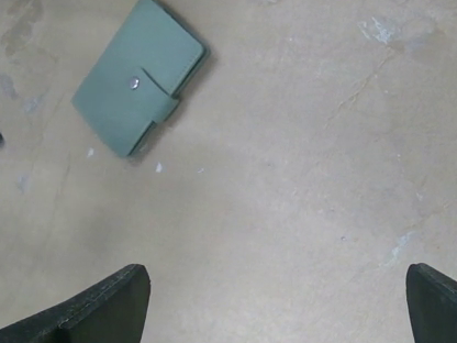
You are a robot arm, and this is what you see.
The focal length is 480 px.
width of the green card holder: 10.5 cm
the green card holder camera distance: 35.8 cm
